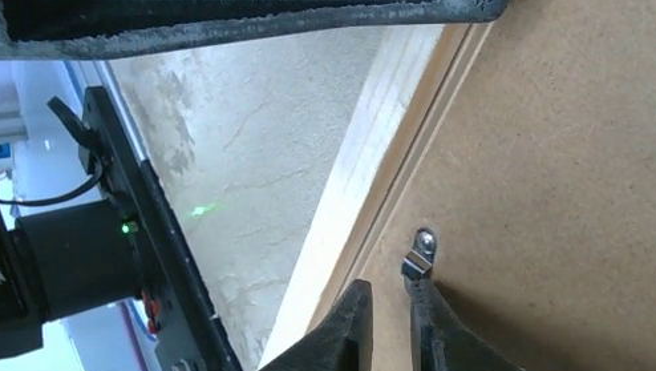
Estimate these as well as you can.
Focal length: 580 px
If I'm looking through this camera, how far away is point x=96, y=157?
approx. 15.3 inches
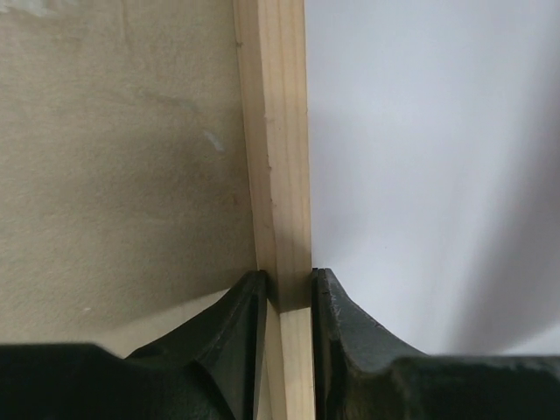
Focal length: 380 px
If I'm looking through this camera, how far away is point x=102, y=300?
approx. 5.1 inches
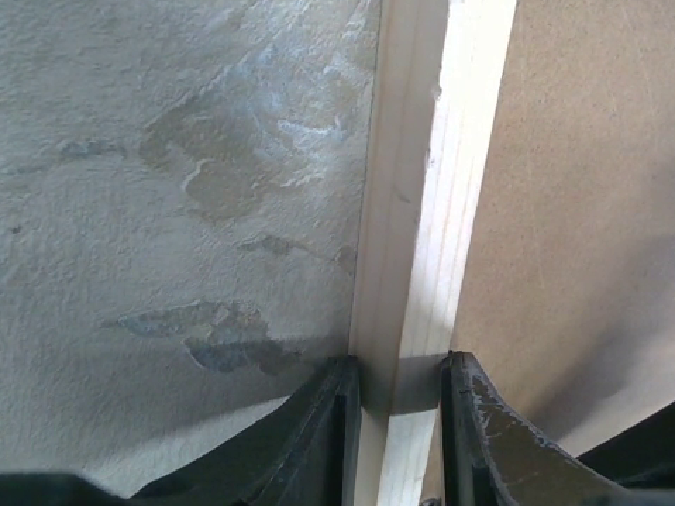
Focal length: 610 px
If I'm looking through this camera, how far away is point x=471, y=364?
approx. 5.1 inches
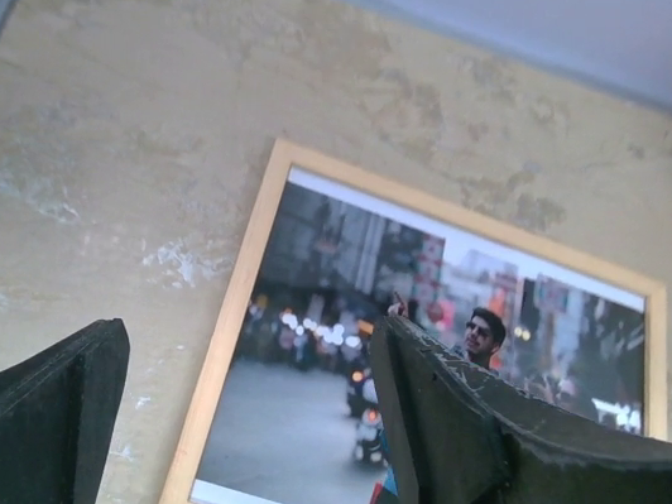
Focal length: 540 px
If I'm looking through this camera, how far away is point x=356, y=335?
approx. 19.3 inches
